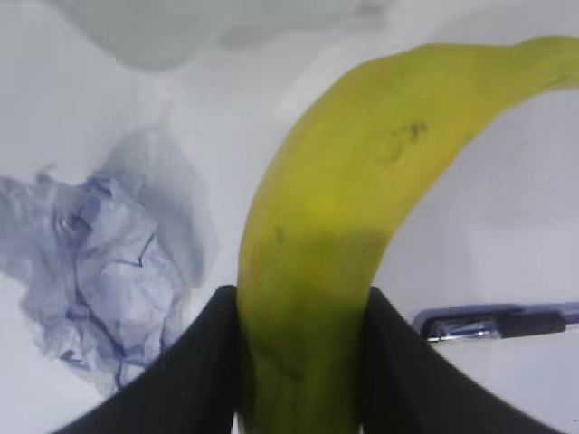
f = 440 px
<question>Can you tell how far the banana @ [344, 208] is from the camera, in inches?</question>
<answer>About 3.6 in from the camera.</answer>
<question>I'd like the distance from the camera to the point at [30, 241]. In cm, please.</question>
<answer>The point at [30, 241] sits about 16.5 cm away.</answer>
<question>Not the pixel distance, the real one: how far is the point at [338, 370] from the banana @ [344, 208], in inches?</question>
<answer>I get 1.4 in.</answer>
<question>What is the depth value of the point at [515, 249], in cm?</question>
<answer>Around 21.5 cm.</answer>
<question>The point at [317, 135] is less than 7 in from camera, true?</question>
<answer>Yes</answer>
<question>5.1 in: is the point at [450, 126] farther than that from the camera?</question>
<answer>No</answer>
